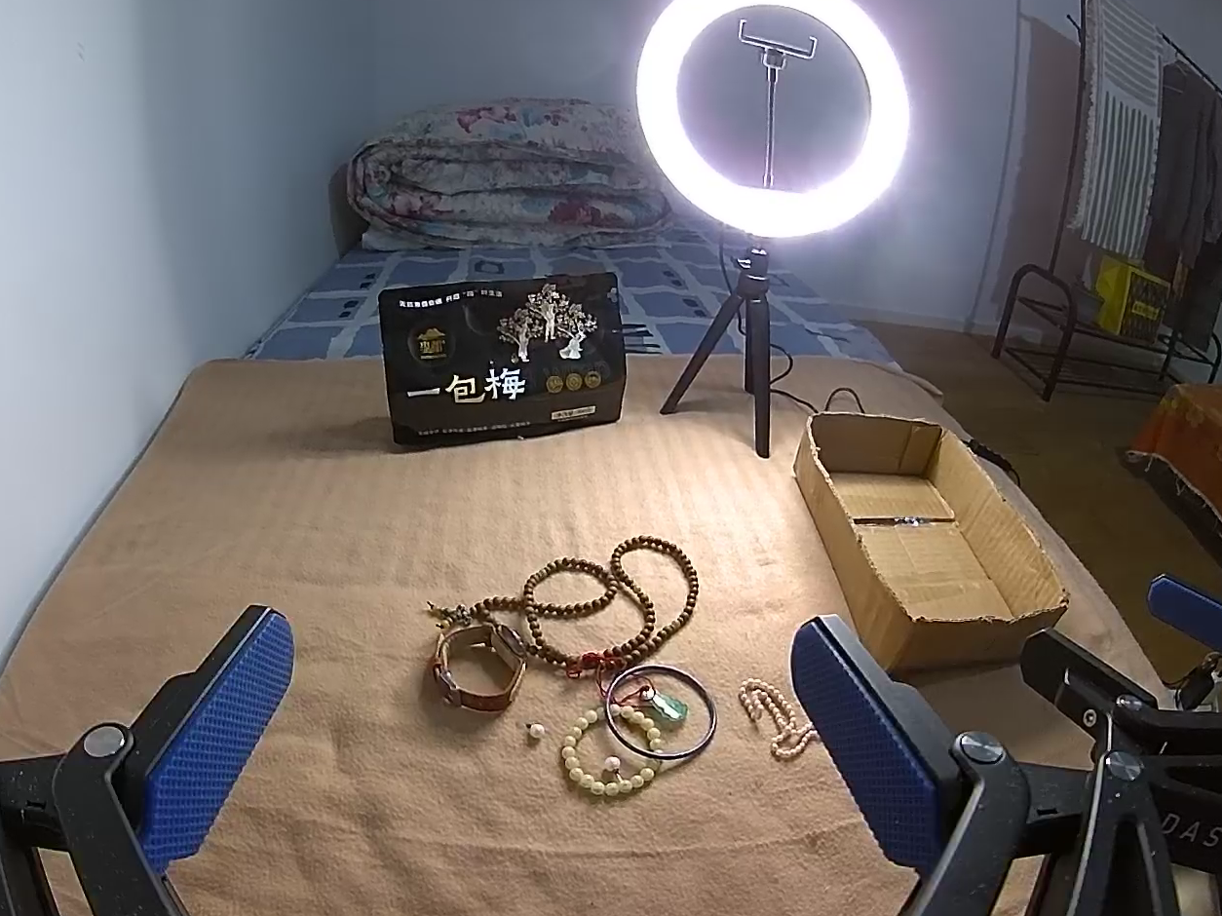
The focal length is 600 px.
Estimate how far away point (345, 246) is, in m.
1.311
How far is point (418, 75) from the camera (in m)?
1.495
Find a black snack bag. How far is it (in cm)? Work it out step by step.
Position in the image: (521, 355)
Endpoints: (385, 369), (623, 346)
Size in the image = sqrt((623 - 385)**2 + (369 - 346)**2) = 239 px
Physical size ~ 23.8 cm
Depth = focal length * physical size / size in the image = 600 * 23.8 / 239 = 59.7 cm
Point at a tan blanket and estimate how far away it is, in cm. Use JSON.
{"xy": [401, 883], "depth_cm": 24.5}
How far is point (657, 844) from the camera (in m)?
0.266
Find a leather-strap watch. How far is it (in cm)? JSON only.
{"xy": [494, 636], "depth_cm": 37.8}
